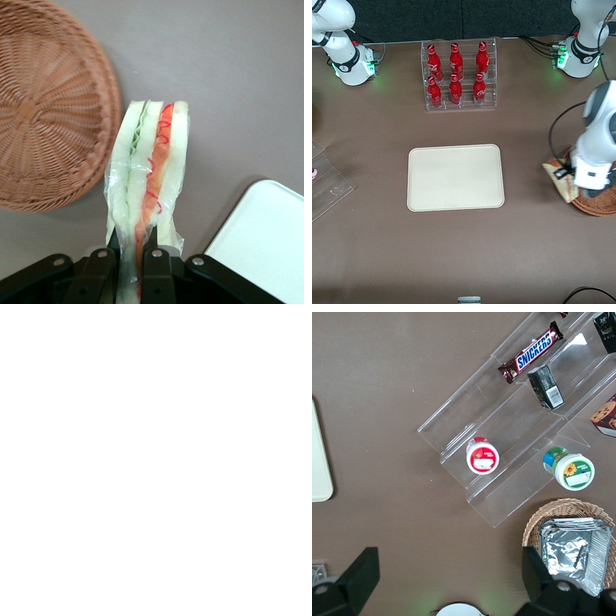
* **point-to-point distance the cream tray at pixel <294, 248>–the reddish-brown wicker basket at pixel <21, 108>:** 49.8 centimeters.
* **point-to-point distance the surface at <142, 116>–the sandwich at pixel <151, 170>:** 4.8 centimeters.
* **point-to-point distance the surface at <251, 54>–the surface at <294, 85>:** 8.0 centimeters.
